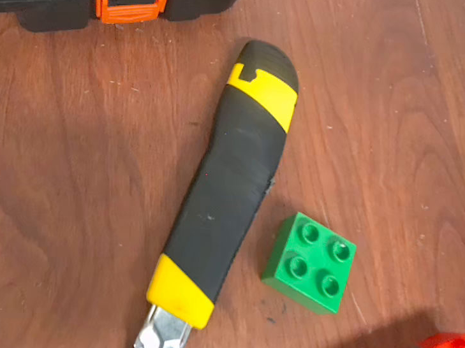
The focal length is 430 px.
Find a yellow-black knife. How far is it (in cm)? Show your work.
Position in the image: (224, 190)
Edges: (157, 262), (222, 287)
Size in pixels = sqrt((222 - 157)**2 + (287 - 262)**2) = 70 px
True size ~ 3.0 cm
Distance = focal length * true size / size in pixels = 430 * 3.0 / 70 = 18.4 cm
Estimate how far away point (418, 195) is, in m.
0.239
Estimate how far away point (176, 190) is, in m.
0.215
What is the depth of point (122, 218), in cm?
20.6
